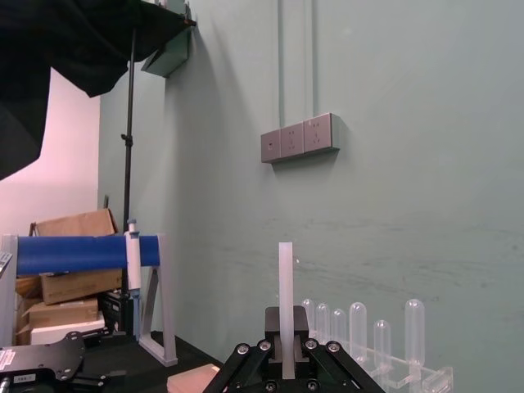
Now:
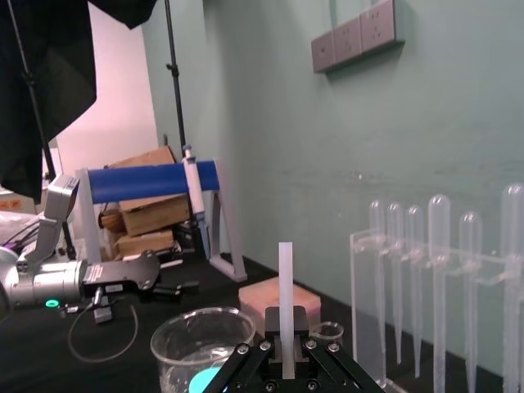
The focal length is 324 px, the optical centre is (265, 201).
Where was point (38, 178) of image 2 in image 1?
out of view
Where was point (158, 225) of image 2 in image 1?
[82, 293]
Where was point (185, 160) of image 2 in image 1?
[128, 233]
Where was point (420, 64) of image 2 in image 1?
[351, 169]
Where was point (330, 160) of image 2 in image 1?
[271, 242]
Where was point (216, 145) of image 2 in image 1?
[161, 213]
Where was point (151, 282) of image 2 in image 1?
[71, 371]
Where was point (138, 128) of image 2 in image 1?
[78, 187]
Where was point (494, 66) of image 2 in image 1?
[407, 181]
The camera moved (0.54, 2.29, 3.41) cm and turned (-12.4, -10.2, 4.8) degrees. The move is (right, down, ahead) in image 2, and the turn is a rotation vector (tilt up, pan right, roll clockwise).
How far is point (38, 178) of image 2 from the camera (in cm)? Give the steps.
In image 1: out of view, so can't triangulate
Estimated depth ≈ 124.1 cm
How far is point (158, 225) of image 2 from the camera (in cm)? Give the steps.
In image 1: (82, 293)
Lens distortion: small
Without the rotation = (82, 293) rotated by (12.4, 10.2, -4.8) degrees = (162, 227)
Shift in x = 162 - 158 = 4 px, too small to triangulate
Estimated depth ≈ 191.1 cm
